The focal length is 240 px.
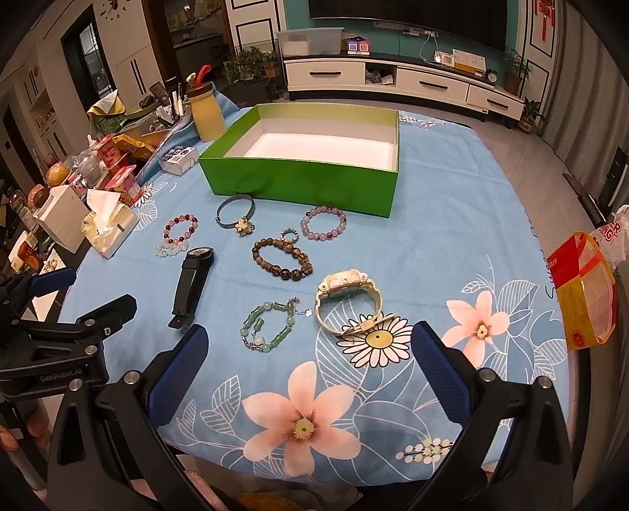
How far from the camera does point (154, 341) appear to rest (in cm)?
22.7

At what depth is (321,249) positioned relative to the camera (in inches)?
11.16

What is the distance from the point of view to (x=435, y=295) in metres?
0.24

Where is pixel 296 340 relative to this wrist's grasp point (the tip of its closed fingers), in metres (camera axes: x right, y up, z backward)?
(-0.015, -0.045, -0.095)

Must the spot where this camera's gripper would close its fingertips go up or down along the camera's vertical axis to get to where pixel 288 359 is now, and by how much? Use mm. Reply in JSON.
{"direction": "down", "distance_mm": 62}

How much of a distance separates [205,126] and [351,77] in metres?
1.52

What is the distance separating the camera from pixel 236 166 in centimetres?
30.1

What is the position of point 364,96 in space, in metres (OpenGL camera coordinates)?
(0.420, 1.261, -1.580)

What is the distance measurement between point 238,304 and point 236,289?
0.02 m

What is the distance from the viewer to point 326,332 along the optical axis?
0.747ft

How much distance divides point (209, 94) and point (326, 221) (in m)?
0.41

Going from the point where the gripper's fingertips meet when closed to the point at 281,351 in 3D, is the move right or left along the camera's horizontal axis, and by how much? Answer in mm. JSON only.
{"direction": "left", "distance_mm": 29}

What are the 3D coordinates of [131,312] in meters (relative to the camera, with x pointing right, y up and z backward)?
(-0.126, -0.040, -0.132)

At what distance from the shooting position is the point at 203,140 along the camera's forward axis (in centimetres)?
48.6

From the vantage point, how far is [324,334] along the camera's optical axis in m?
0.23

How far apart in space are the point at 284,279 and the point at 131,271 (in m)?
0.24

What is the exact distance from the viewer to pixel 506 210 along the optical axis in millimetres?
298

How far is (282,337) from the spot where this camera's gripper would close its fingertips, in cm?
10.9

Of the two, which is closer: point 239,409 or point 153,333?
point 239,409

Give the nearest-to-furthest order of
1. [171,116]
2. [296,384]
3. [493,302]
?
[296,384]
[493,302]
[171,116]

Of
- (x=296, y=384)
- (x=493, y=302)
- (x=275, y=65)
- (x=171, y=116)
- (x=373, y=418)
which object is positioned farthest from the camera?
(x=275, y=65)

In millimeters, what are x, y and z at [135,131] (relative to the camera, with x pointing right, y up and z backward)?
(-463, 329, -450)

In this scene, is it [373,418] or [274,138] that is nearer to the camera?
[373,418]

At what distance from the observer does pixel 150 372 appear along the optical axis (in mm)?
67

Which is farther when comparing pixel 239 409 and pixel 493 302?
pixel 493 302

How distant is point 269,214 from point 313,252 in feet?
0.30

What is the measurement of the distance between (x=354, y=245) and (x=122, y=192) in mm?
439
